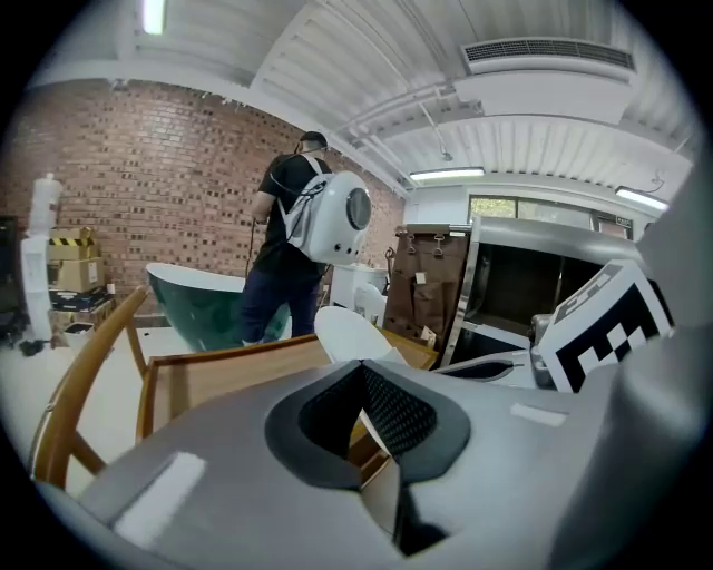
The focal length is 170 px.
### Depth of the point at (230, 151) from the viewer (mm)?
The depth is 1205 mm.

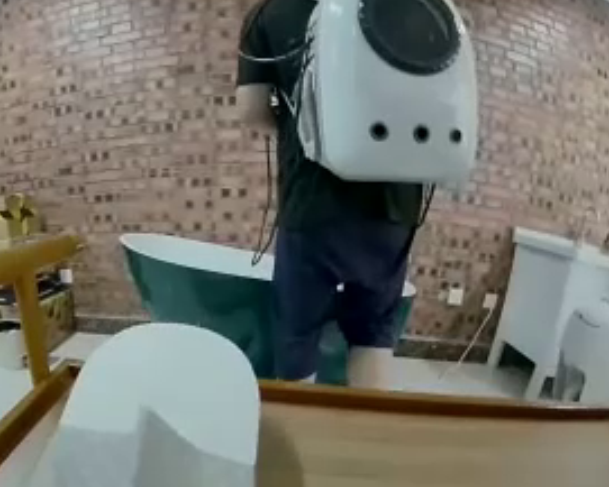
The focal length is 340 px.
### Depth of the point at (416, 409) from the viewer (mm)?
The depth is 296 mm.

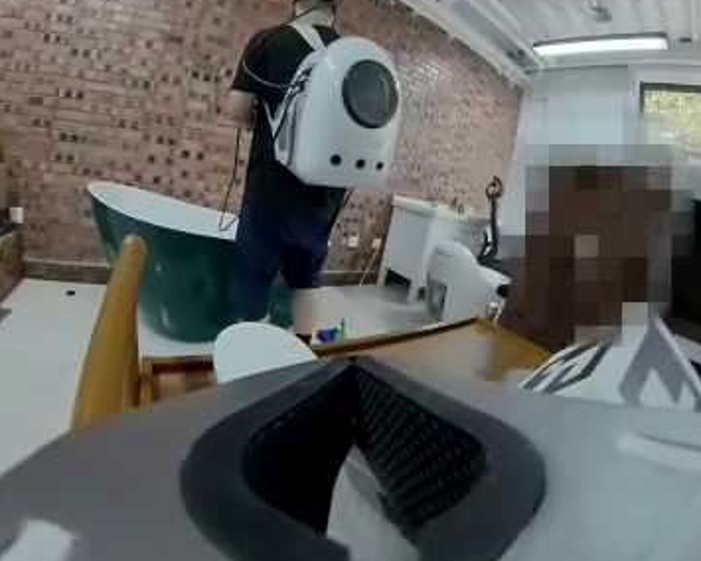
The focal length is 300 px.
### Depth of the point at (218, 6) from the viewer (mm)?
The depth is 1209 mm.

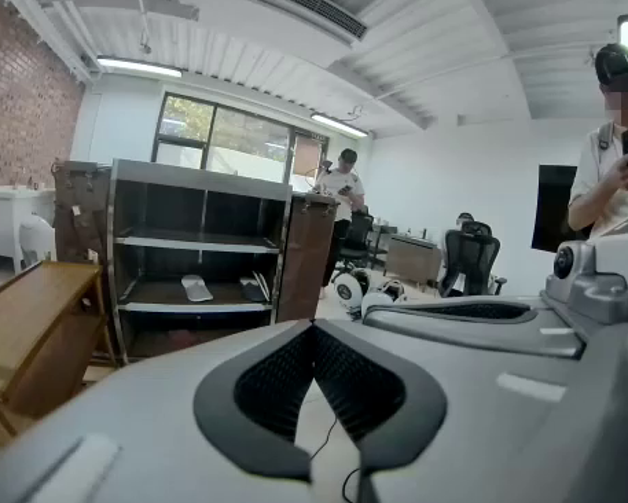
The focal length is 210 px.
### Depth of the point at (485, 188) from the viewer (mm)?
The depth is 2534 mm.

